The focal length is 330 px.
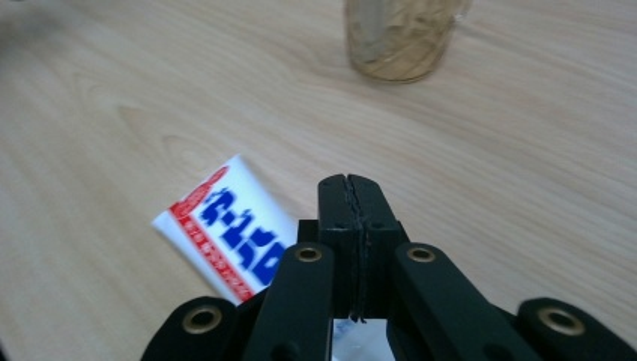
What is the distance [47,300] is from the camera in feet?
0.558

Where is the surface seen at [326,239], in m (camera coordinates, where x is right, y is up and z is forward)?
(0.002, -0.014, 0.079)

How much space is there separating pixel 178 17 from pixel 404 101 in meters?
0.235

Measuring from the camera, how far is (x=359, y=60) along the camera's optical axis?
0.746ft

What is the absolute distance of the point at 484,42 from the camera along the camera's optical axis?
24.3 cm

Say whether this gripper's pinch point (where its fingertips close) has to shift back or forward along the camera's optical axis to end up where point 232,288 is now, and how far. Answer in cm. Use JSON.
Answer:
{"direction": "forward", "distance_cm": 2.7}

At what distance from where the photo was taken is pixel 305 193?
0.189 metres

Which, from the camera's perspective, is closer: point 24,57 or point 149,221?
point 149,221

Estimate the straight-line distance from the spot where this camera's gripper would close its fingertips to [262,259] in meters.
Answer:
0.048

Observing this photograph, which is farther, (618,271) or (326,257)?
(618,271)

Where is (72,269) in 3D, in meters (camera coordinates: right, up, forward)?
(-0.135, -0.049, 0.178)

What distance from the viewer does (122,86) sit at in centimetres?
26.0

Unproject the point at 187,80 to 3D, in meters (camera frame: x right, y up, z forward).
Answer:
(-0.102, 0.079, 0.255)

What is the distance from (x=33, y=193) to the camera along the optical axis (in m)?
0.210

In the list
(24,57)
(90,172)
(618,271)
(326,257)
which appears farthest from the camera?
(24,57)

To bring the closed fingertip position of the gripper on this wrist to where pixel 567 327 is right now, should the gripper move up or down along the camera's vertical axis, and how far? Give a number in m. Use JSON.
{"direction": "down", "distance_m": 0.017}

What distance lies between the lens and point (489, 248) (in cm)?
16.1

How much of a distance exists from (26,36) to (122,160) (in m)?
0.223

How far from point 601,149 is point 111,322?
0.914 feet

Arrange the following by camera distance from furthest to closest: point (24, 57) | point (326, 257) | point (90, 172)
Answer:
point (24, 57)
point (90, 172)
point (326, 257)

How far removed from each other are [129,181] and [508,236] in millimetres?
222

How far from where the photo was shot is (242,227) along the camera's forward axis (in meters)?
0.153

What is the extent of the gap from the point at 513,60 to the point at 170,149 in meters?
0.246

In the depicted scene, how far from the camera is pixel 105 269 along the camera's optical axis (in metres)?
0.176

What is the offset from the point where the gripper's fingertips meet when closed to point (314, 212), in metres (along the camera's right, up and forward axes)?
(-0.010, -0.009, 0.069)

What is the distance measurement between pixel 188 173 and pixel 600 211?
0.754 feet

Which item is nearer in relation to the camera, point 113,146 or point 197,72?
point 113,146
